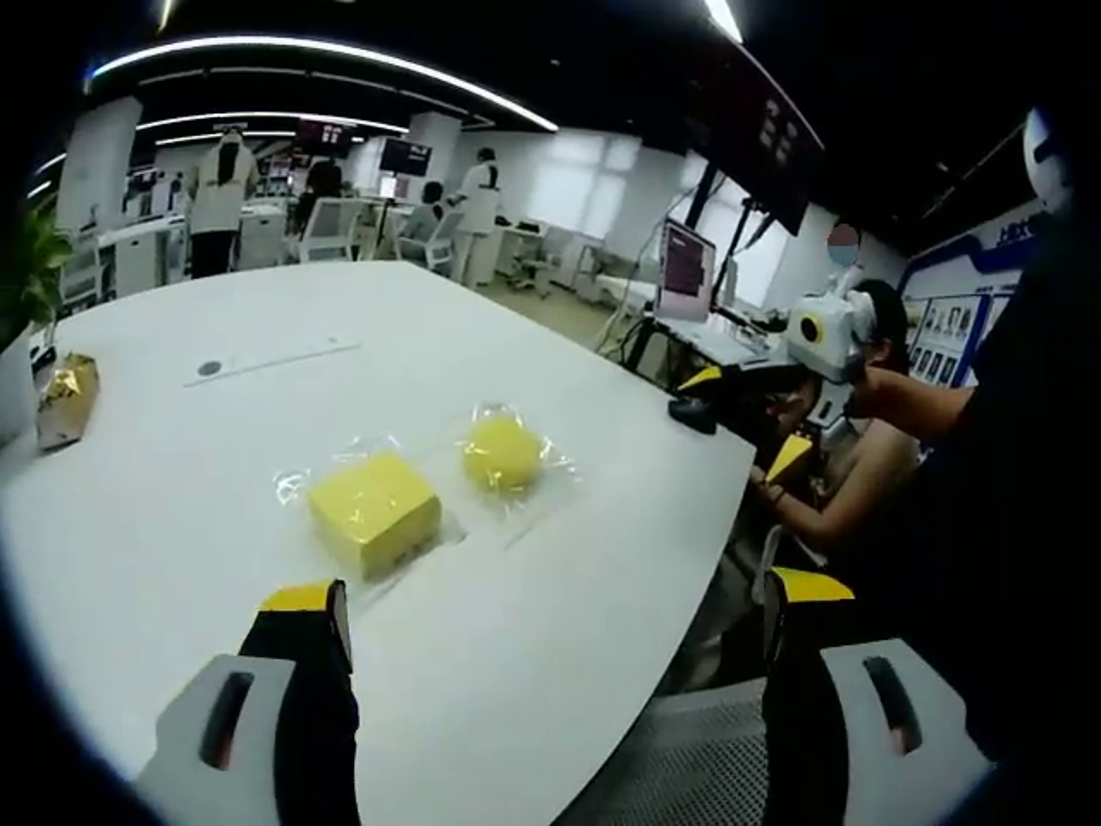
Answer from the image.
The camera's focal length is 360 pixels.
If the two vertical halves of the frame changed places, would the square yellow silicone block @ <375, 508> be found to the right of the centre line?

yes

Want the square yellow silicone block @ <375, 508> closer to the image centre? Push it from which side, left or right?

left

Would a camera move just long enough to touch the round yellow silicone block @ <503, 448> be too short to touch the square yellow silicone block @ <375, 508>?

no

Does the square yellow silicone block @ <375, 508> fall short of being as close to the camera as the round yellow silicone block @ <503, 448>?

no

